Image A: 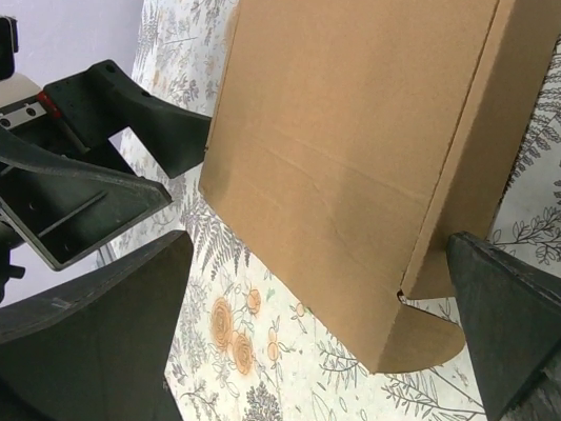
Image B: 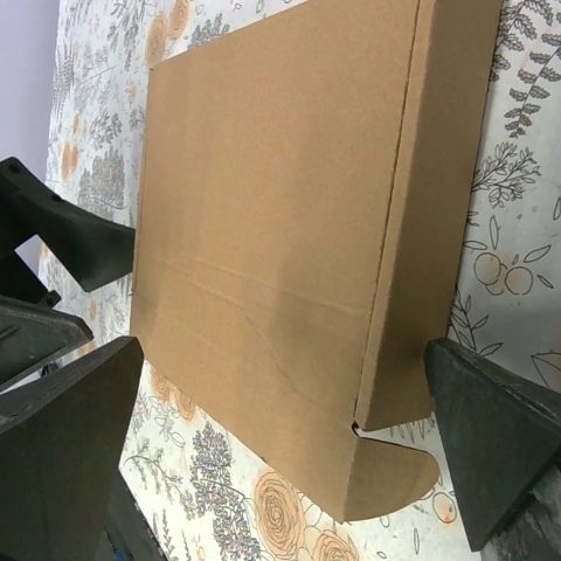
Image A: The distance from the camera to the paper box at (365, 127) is 18 cm.
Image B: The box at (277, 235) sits 6 cm from the gripper's fingertips.
